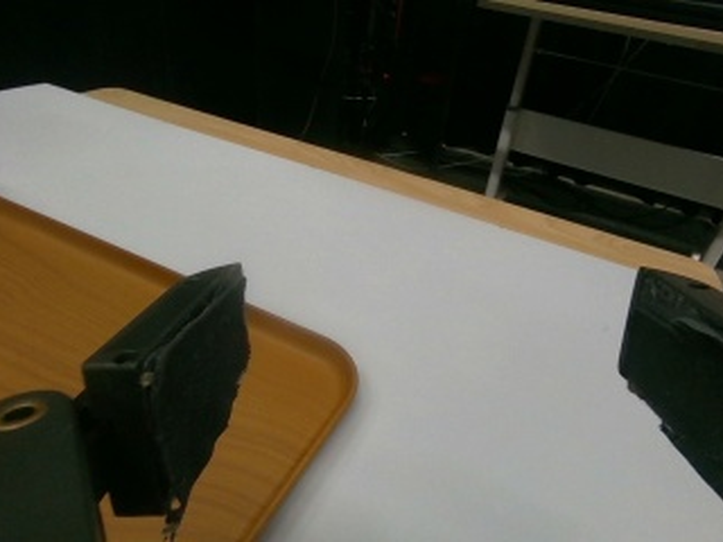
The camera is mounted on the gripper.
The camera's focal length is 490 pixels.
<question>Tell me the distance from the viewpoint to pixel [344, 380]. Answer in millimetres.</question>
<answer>approximately 269 mm</answer>
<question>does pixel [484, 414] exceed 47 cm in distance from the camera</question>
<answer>no</answer>
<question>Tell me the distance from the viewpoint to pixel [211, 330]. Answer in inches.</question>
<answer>approximately 3.1 in</answer>
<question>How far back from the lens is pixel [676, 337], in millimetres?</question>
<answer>approximately 79 mm</answer>
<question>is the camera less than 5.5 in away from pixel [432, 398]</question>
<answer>no</answer>
